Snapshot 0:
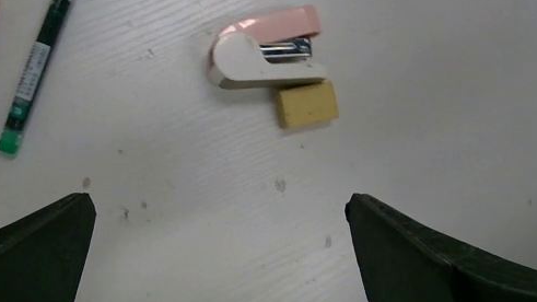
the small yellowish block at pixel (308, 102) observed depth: 24.2 centimetres.
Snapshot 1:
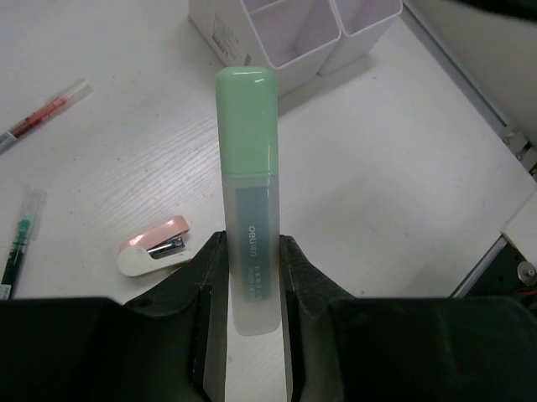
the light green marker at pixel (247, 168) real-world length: 11.2 centimetres.
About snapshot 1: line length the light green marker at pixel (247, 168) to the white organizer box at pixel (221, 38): 26.9 centimetres.
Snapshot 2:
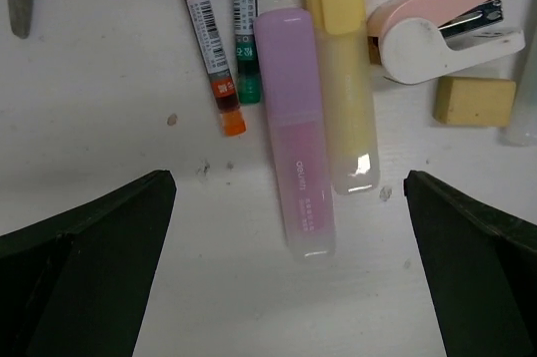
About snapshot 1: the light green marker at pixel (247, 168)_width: 2.2 centimetres.
